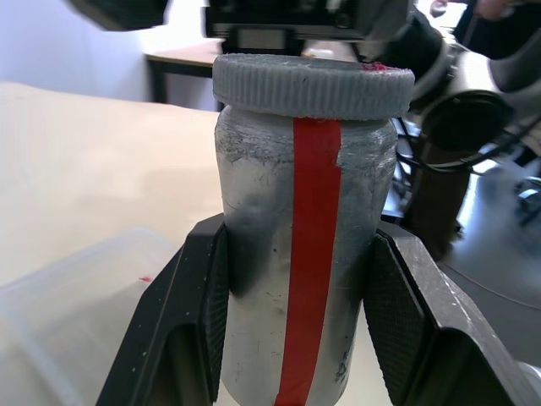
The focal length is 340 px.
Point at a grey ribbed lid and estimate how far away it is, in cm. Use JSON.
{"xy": [293, 86], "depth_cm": 6.3}
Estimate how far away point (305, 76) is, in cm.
6.2
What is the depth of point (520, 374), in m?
0.056
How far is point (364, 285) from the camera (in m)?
0.087
